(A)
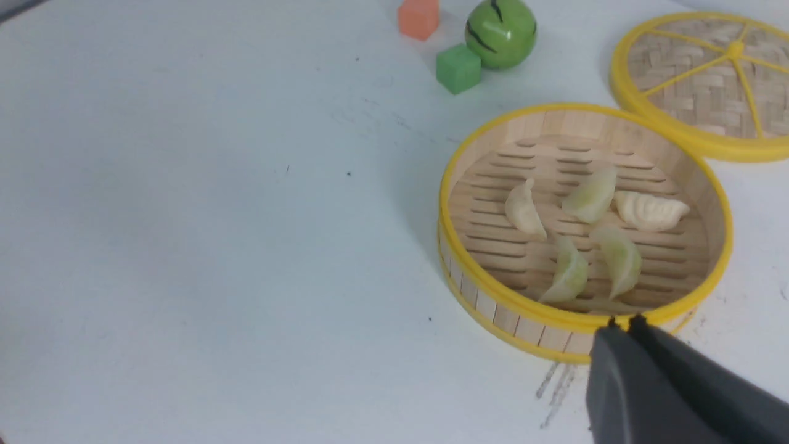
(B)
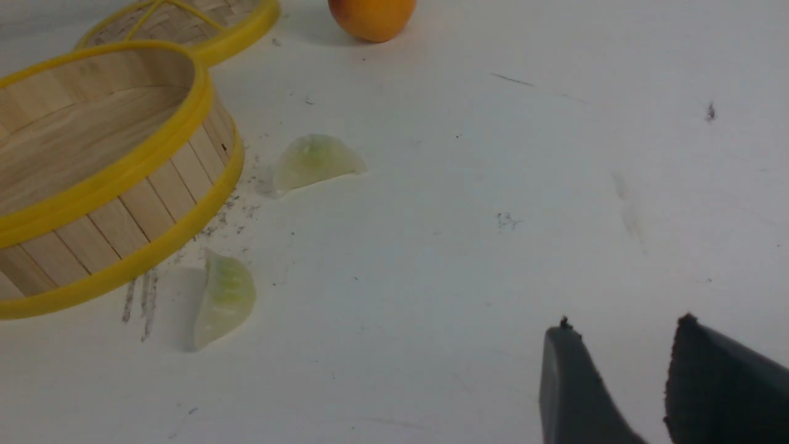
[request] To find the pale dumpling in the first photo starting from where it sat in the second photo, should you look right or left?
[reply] Right
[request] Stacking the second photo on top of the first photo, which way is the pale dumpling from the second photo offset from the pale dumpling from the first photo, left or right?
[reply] Left
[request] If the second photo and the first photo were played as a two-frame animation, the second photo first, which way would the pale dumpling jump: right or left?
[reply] Right
